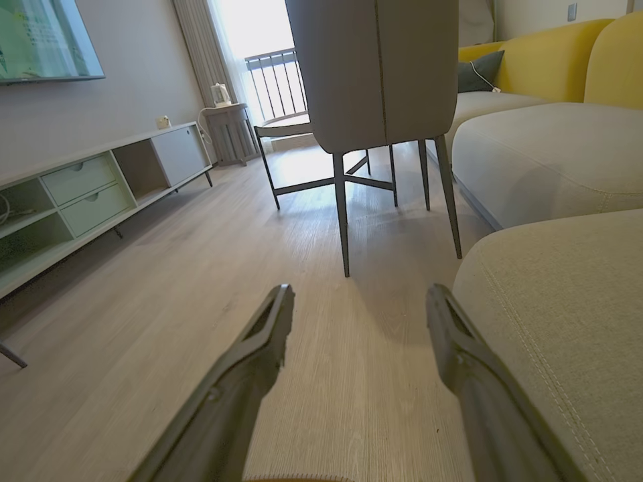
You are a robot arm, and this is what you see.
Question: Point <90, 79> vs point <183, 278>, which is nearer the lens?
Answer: point <183, 278>

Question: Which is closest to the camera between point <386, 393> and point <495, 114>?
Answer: point <386, 393>

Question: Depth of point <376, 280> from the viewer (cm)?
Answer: 108

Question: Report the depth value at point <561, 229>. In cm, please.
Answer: 43

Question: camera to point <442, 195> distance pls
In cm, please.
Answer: 161

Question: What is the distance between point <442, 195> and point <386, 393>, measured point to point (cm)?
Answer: 117

